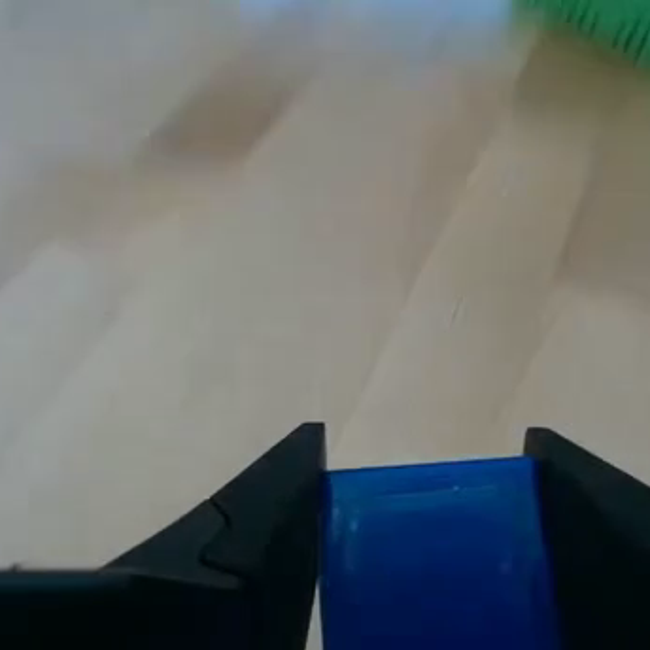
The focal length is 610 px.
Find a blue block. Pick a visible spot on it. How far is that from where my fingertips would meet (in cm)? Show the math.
Where the fingertips would meet: pixel (423, 453), depth ≈ 11.0 cm
Blue block: pixel (433, 584), depth ≈ 7.9 cm
Forward = object depth − fingertip depth = 7.9 − 11.0 = -3.1 cm
Right of the fingertips ≈ -0.1 cm
Down from the fingertips ≈ 1.2 cm
Straight-line distance = √(forward² + right² + down²) = √((-3.1)² + (-0.1)² + 1.2²) = 3.3 cm
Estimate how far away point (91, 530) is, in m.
0.17
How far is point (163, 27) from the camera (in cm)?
32.9
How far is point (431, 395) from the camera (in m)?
0.20
